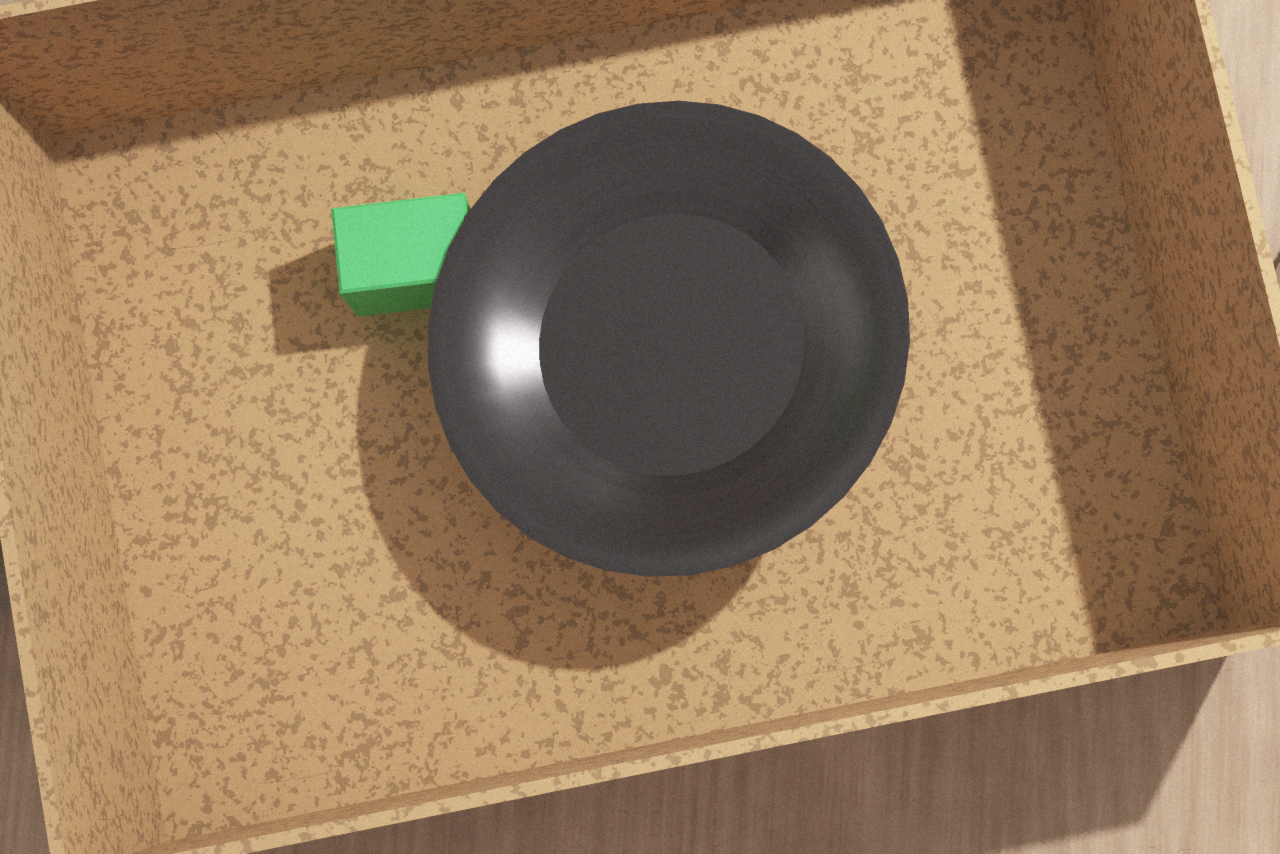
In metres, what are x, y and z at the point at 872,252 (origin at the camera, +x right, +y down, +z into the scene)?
(0.075, -0.056, 0.629)

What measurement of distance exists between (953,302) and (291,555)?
249 millimetres

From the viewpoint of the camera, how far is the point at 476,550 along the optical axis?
0.683 metres

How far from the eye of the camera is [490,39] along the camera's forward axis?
2.264ft

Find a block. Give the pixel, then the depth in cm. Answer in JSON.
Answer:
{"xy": [394, 251], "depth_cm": 65.2}

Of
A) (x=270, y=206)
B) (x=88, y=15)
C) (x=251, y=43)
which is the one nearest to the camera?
(x=88, y=15)

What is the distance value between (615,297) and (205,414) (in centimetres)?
15.4

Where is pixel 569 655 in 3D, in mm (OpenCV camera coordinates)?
(-24, 79, 678)

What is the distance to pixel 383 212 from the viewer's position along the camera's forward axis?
2.145ft

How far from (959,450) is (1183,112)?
0.141 meters

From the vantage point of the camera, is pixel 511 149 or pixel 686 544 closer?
pixel 686 544

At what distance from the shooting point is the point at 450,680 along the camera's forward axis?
2.221 feet

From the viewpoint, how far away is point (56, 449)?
24.75 inches

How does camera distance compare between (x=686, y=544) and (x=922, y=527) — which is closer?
(x=686, y=544)

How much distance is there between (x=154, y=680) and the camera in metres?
0.677

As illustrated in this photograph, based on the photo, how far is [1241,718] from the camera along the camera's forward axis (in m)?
0.678

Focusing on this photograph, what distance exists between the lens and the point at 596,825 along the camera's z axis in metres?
0.674

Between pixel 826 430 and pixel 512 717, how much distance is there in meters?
0.151
